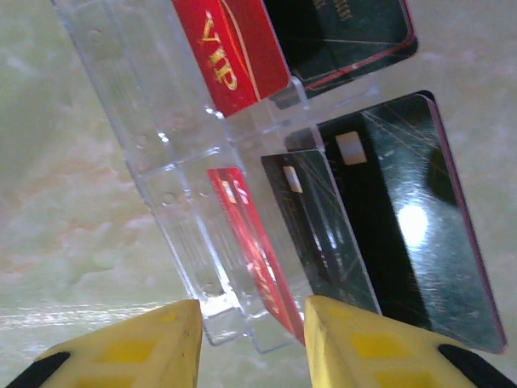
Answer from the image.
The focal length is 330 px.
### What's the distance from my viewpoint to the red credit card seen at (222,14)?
118 mm

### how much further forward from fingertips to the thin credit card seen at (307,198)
42 mm

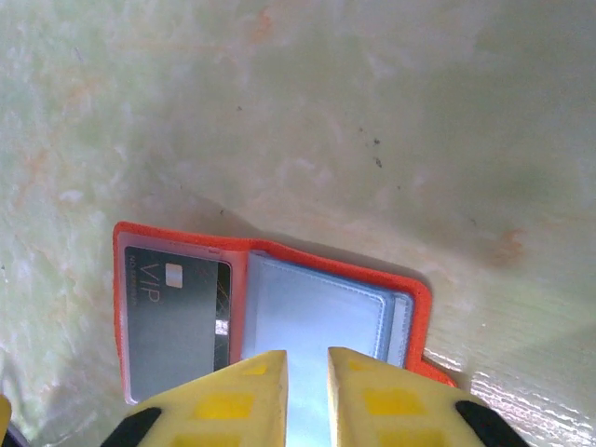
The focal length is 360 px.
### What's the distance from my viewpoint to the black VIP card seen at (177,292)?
164 mm

